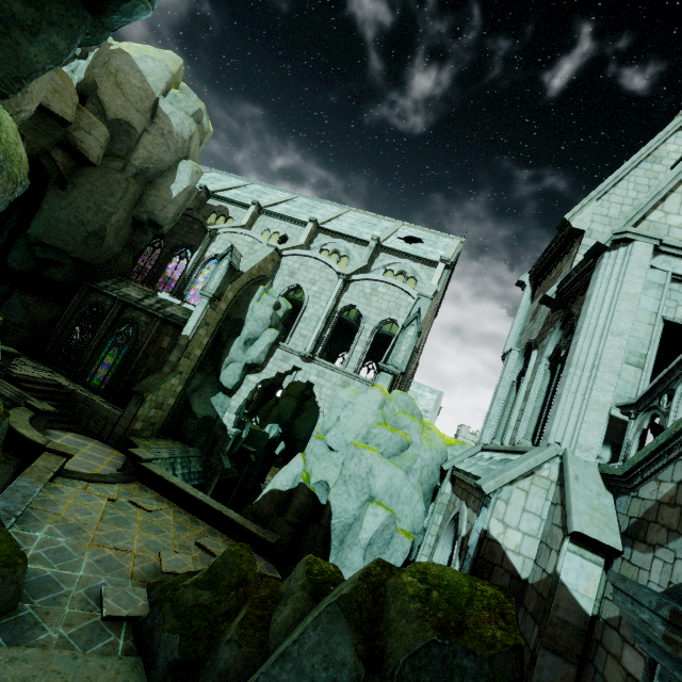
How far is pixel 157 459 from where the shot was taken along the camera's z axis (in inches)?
715

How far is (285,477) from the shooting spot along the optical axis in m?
15.9

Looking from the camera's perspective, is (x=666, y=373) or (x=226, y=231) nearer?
(x=666, y=373)

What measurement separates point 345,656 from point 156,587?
7071 millimetres

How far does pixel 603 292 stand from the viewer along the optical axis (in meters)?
7.95

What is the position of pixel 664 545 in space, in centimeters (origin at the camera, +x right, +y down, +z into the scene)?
(459, 289, 484)

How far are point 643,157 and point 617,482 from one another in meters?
12.5

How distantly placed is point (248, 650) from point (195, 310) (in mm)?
17602

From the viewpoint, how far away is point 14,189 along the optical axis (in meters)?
6.93

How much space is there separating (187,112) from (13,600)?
29213mm

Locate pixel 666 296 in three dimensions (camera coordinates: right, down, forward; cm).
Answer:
(730, -99, 764)

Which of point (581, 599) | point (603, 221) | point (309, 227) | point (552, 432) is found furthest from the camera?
point (309, 227)

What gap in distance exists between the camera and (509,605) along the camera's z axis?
5.43 metres

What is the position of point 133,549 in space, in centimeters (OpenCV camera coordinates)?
(-633, 636, 1041)

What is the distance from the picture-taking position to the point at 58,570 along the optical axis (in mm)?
8422

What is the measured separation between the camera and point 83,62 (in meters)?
27.6

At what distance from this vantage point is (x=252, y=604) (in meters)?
7.10

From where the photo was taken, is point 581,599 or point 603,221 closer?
point 581,599

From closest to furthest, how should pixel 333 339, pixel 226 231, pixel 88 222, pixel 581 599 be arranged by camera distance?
pixel 581 599
pixel 88 222
pixel 226 231
pixel 333 339

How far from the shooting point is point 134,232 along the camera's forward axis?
2473 centimetres

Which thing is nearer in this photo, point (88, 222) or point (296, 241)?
point (88, 222)

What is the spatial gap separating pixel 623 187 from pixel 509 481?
11.9 meters

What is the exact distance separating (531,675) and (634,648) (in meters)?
1.69
